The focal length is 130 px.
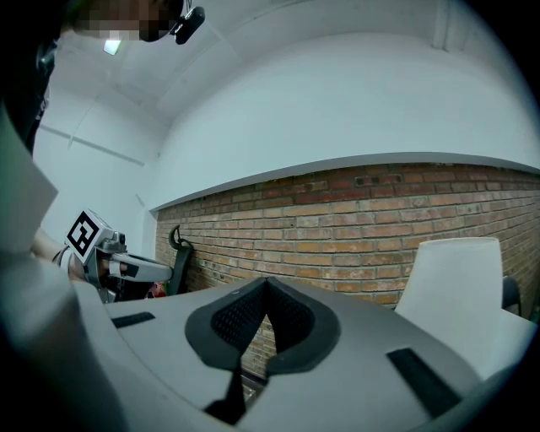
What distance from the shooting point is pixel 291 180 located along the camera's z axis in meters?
0.685

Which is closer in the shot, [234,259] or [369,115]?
[369,115]

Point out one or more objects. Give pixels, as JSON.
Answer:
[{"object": "lamp shade", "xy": [459, 279]}]

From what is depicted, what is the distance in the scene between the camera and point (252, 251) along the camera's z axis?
722mm

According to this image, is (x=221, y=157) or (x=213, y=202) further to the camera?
(x=213, y=202)

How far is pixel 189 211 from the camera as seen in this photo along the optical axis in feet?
3.720

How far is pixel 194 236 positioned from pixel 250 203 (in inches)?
24.93

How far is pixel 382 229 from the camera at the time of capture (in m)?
0.441

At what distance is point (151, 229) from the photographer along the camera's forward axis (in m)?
1.544

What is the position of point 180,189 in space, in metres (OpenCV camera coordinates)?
(-0.780, -0.213, 1.014)

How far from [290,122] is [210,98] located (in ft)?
4.653

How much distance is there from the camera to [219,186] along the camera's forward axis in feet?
2.568

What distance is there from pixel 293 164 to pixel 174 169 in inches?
53.03

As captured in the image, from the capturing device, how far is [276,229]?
67.7 cm

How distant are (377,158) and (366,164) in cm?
6.2

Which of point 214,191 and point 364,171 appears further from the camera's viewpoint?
point 214,191

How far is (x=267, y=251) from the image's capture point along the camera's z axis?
0.677 meters

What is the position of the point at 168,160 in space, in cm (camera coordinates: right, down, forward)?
(-131.7, -69.9, 139.3)
